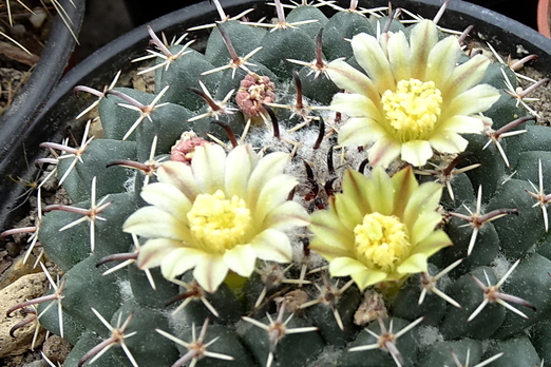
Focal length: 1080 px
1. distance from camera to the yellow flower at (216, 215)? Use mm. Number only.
128
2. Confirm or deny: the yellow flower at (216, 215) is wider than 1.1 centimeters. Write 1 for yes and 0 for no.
1
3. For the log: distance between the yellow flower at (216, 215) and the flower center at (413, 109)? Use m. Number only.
0.028
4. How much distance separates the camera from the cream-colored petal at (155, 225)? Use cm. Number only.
12.7
